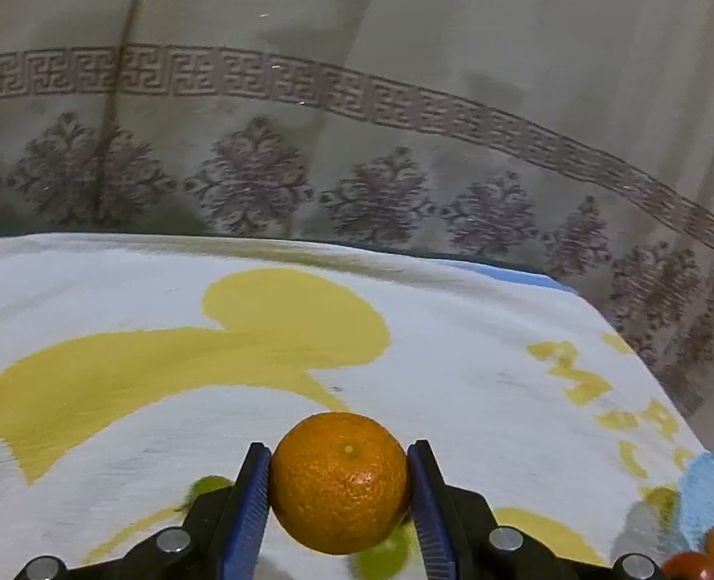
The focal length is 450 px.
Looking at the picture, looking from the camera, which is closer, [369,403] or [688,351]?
[369,403]

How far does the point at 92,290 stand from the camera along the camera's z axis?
0.316 metres

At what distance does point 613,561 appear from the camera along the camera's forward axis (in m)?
0.222

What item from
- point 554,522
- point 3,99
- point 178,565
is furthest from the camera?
point 3,99

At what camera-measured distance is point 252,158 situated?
0.457 meters

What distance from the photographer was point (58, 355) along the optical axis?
0.819 ft

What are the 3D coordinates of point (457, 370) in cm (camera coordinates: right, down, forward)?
(8.2, 6.4, 35.3)

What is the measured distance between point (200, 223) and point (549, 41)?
0.455m

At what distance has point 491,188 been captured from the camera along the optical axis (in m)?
0.542

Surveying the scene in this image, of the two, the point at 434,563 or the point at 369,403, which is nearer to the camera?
the point at 434,563

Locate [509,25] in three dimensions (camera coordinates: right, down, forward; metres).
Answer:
(0.170, -0.300, 0.420)

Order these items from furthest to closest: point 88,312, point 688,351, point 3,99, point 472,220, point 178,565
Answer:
point 688,351 → point 472,220 → point 3,99 → point 88,312 → point 178,565

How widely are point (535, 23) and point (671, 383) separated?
946mm

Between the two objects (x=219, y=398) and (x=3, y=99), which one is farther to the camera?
(x=3, y=99)

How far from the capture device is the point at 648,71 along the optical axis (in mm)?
472

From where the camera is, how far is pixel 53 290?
29.9cm

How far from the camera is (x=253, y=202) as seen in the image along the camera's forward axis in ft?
1.617

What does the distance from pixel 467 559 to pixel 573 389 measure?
33.6 cm

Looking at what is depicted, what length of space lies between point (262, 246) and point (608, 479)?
0.364 meters

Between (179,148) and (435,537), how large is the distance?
1.401 feet

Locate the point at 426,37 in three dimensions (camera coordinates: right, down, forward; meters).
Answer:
(0.073, -0.264, 0.412)

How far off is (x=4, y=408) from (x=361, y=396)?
23.8 centimetres

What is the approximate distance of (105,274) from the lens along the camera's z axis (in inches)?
13.24
